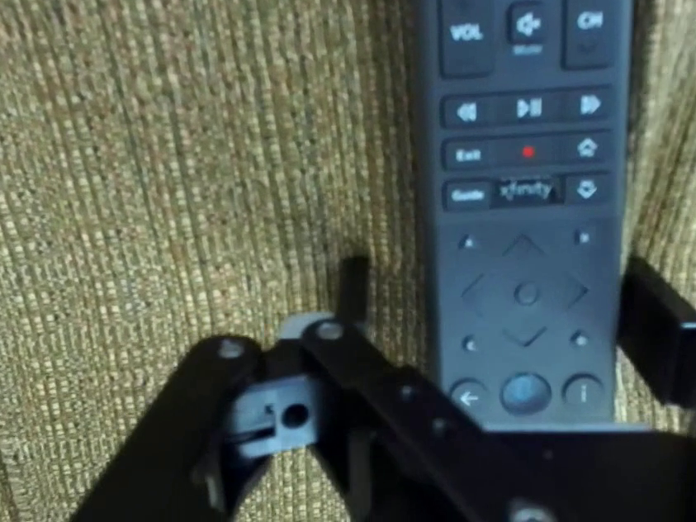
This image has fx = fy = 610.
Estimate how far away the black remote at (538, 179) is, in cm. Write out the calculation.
Real size ≈ 4.5 cm
Endpoints: (420, 179), (624, 179)
Size in pixels = 624 - 420 = 204 px
Depth = focal length · real size / size in pixels = 610 · 4.5 / 204 = 13.5 cm
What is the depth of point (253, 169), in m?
0.15
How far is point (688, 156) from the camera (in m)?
0.15
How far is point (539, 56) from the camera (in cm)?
12.8
